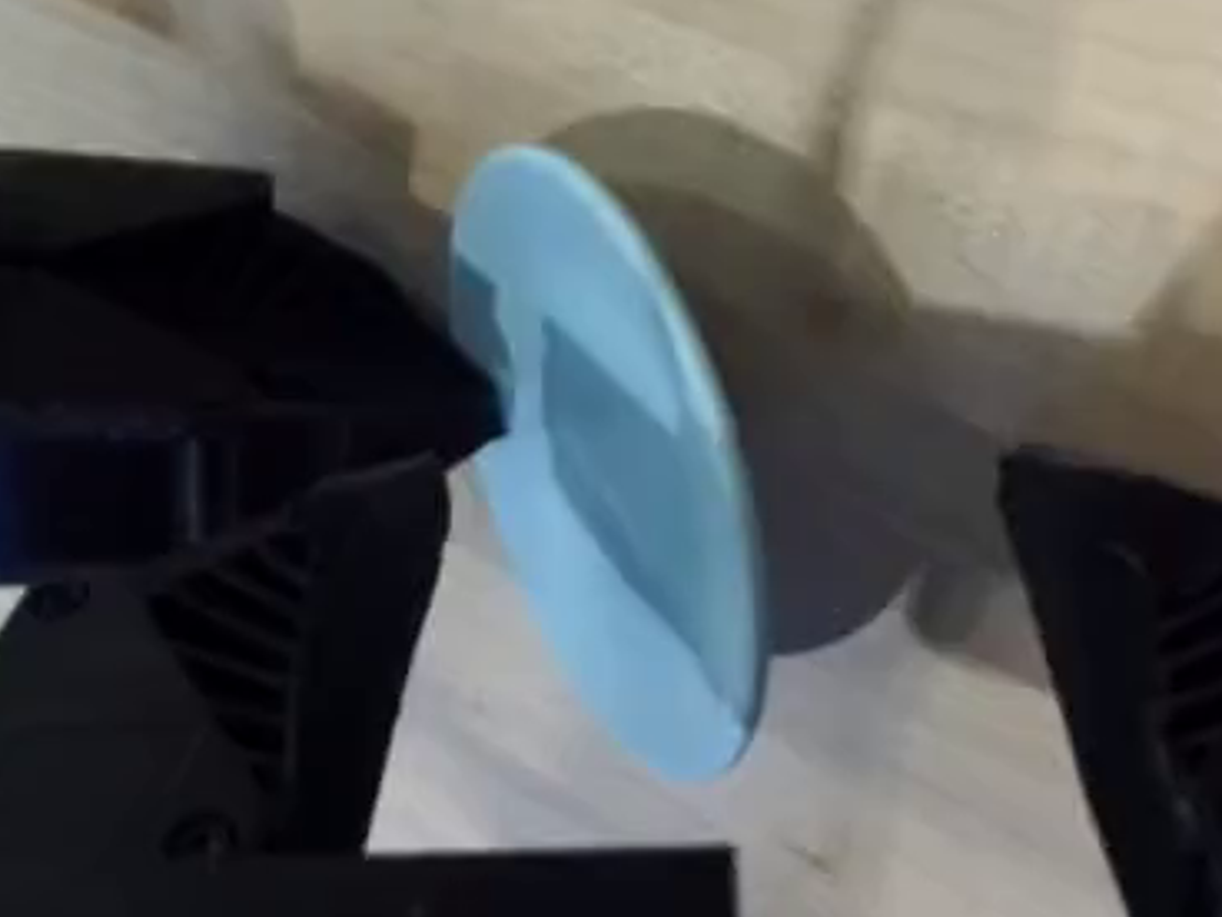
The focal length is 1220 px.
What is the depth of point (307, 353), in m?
0.223
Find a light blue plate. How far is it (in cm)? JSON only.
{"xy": [609, 473], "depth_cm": 21.9}
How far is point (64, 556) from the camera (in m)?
0.198
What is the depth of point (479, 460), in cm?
26.5
